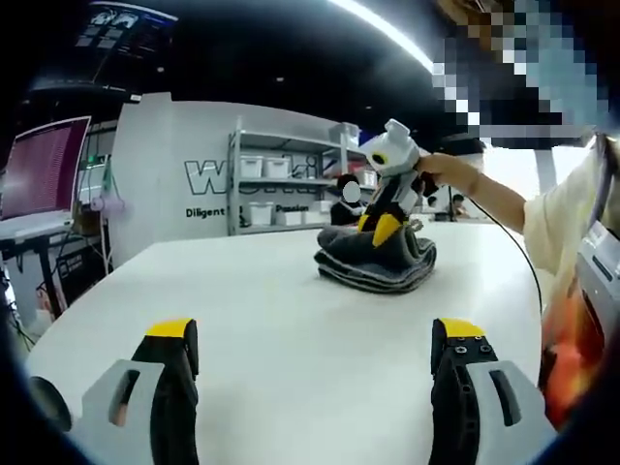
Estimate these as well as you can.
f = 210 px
How far away does the point at 310,328 sit from the point where this was shot?
19 cm
Estimate how far from the lens the point at 377,114 is.
329 cm
From where this photo was taken, how far away is the point at 202,166?
236 cm
